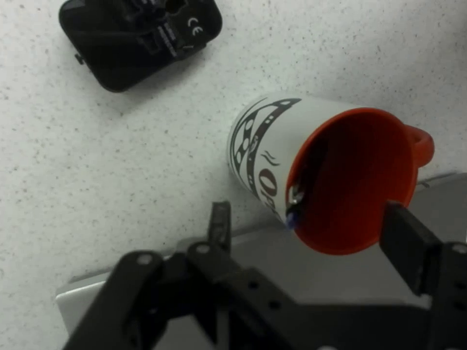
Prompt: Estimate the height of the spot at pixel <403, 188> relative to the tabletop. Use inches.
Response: 4 in

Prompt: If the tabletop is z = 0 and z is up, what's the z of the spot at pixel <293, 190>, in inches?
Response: 4 in

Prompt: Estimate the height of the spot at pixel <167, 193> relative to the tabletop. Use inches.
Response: 0 in

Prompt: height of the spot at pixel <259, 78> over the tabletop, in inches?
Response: 0 in

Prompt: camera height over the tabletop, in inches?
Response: 10 in

